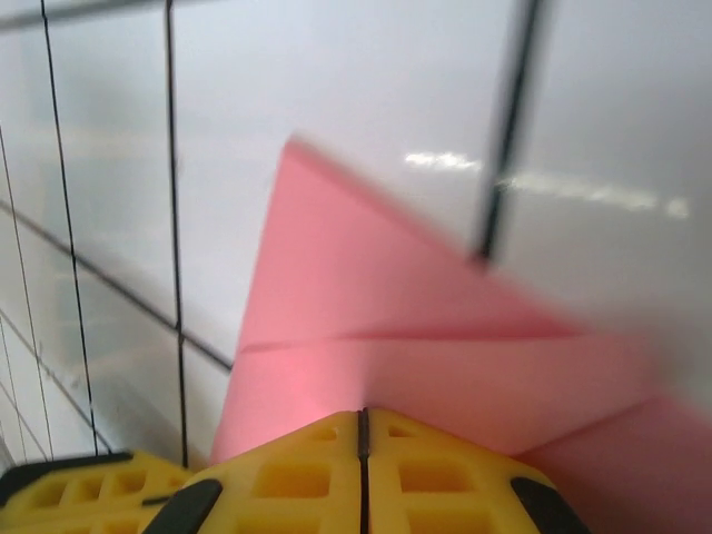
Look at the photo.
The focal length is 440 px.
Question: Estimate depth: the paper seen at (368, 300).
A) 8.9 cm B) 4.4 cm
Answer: A) 8.9 cm

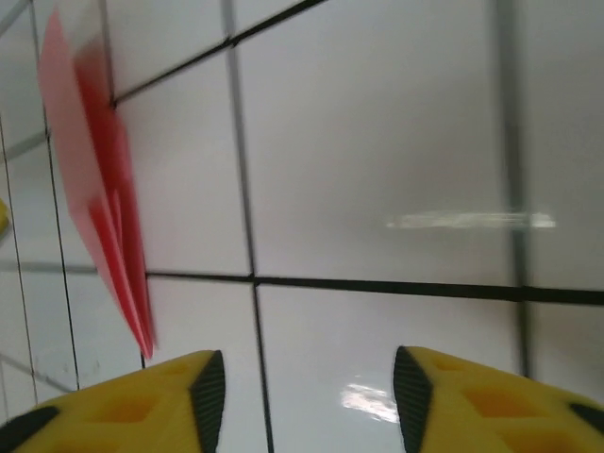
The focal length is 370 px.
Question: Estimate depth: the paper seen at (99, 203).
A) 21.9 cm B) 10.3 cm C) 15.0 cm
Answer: A) 21.9 cm

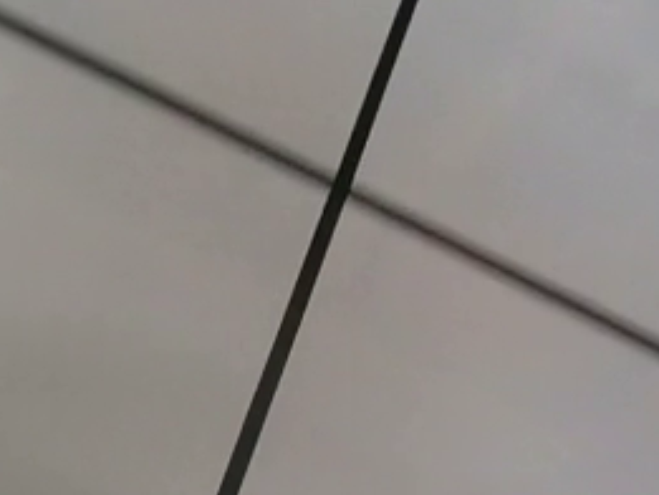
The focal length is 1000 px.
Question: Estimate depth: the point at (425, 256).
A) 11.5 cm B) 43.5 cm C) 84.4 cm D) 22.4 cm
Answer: D) 22.4 cm

